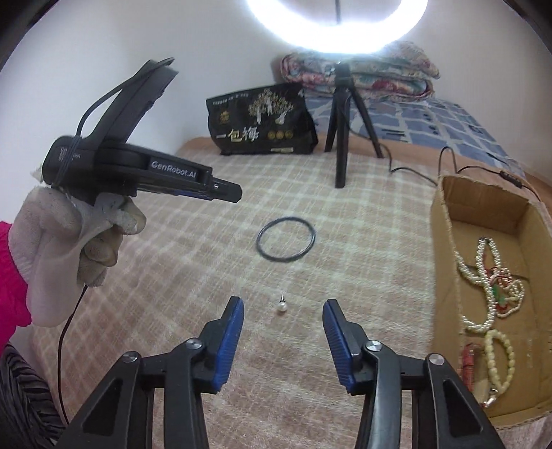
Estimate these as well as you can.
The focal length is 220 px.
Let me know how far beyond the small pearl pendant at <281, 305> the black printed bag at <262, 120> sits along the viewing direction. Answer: 225 mm
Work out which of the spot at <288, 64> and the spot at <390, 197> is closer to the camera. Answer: the spot at <390, 197>
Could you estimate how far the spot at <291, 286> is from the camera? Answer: 214 mm
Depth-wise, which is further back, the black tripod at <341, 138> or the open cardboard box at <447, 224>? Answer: the black tripod
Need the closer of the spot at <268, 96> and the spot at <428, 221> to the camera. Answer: the spot at <428, 221>
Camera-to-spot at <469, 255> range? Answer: 180 mm
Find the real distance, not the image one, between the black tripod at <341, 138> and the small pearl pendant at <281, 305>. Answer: 260 mm
